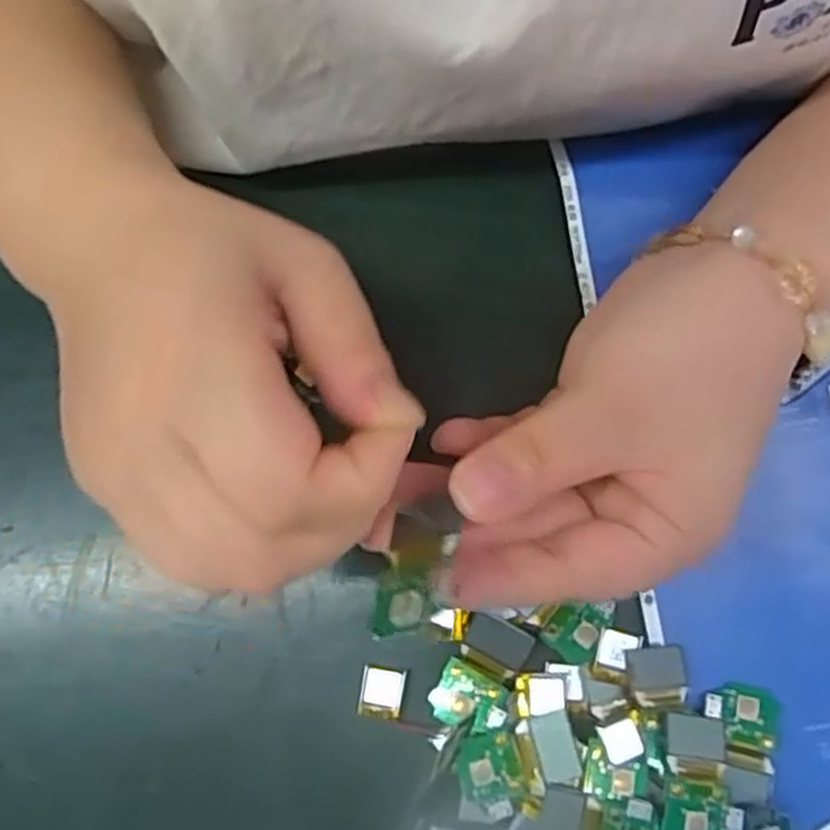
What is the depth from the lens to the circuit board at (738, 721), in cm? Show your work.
Edge pixels: (701, 711), (778, 711)
Physical size parallel to the image plane ≈ 2.6 cm
Size in the image = 778 - 701 = 77 px
Focal length ≈ 840 px
Depth = focal length × physical size / size in the image = 840 × 2.6 / 77 = 28.4 cm
